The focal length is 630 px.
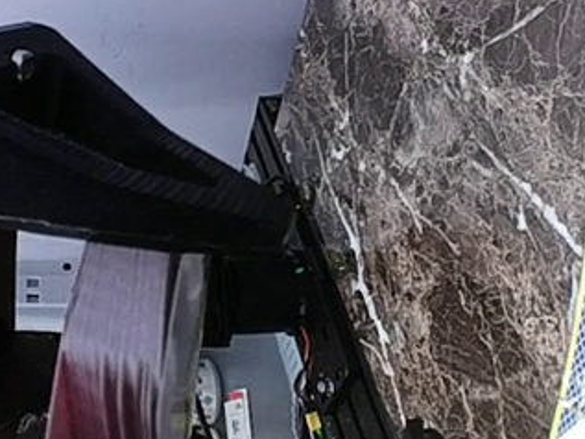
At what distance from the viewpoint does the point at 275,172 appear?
1.932 ft

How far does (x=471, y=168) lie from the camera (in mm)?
308

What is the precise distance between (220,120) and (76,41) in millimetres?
170

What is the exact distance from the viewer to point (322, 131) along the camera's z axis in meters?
0.483

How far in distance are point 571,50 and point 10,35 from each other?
214 millimetres

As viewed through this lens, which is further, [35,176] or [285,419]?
[285,419]

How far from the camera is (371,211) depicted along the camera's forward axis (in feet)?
1.345

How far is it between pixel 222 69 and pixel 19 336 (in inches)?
17.86

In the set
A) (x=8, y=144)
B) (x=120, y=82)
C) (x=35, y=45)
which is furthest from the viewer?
(x=120, y=82)

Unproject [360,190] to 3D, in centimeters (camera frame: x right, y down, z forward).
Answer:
(4.6, -1.9, 42.7)

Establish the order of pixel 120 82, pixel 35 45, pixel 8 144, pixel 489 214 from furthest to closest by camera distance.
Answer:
pixel 120 82 > pixel 489 214 > pixel 35 45 > pixel 8 144

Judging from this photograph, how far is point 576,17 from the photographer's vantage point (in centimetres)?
23.2

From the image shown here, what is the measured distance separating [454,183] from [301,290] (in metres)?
0.197

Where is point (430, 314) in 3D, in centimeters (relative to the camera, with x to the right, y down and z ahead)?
(7.7, 5.3, 34.5)

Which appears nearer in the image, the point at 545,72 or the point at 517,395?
the point at 545,72

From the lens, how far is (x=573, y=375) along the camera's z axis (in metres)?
0.215

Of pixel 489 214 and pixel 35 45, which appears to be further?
pixel 489 214

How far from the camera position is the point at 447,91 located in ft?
1.066

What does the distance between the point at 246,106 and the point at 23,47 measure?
20.23 inches

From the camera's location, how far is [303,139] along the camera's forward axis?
1.703 feet

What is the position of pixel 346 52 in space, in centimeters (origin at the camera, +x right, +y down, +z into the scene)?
(3.9, -11.8, 44.0)

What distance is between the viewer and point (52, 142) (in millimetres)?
94
